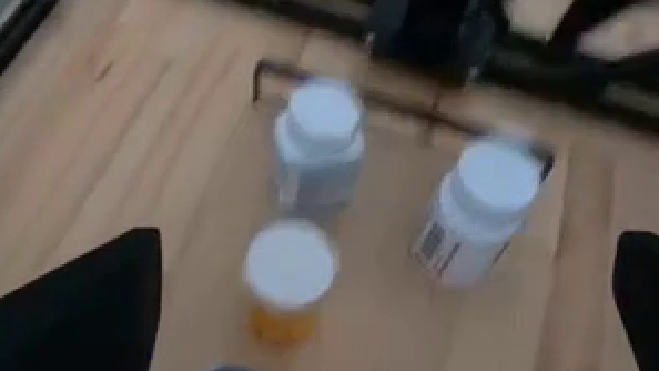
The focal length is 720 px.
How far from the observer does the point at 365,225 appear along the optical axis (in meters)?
0.451

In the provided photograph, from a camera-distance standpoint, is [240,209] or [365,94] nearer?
[240,209]

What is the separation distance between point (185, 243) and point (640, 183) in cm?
42.8

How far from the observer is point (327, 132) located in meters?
0.387

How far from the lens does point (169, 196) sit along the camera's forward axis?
0.612 m

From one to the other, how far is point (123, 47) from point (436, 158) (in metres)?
0.363

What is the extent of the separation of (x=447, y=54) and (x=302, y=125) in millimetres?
360

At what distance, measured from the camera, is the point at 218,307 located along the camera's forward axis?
0.410 meters

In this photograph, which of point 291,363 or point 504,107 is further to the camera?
point 504,107

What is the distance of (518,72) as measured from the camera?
711mm

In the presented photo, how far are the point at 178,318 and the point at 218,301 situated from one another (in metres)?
0.024

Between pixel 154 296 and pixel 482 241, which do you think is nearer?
pixel 154 296

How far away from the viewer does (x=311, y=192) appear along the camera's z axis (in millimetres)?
426

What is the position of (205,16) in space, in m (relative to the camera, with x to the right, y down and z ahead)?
(-0.128, -0.174, 0.731)

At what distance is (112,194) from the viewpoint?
0.607 metres

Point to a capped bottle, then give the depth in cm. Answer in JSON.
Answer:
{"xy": [287, 278], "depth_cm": 35.6}

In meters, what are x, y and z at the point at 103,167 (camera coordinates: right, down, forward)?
(-0.195, -0.016, 0.619)

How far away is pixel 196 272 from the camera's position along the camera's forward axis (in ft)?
1.376
